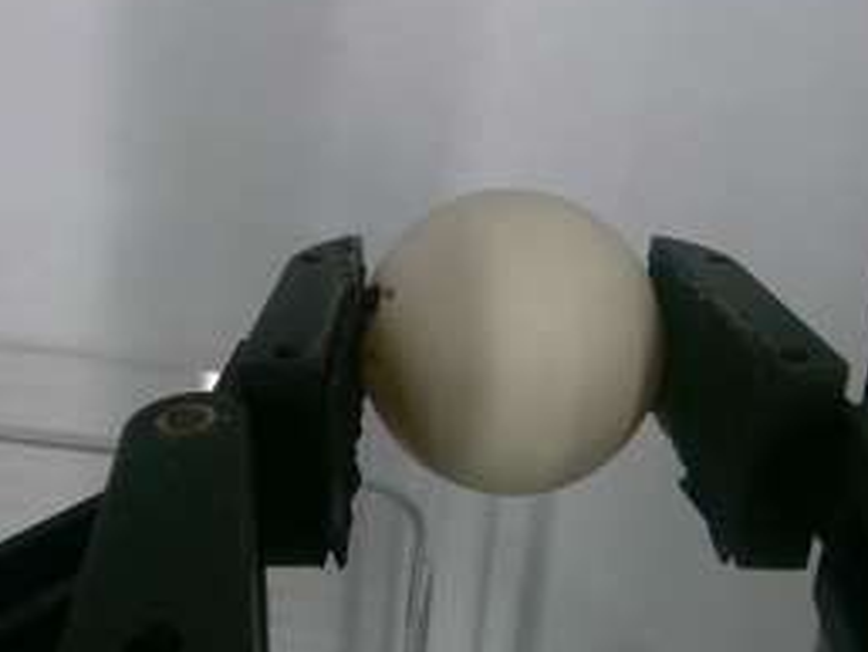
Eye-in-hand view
<question>what depth is the white ball at (515,326) at
Give it in mm. Number only.</question>
<answer>76</answer>
<question>The white ball at (515,326) width, in mm? Number only.</question>
<answer>34</answer>
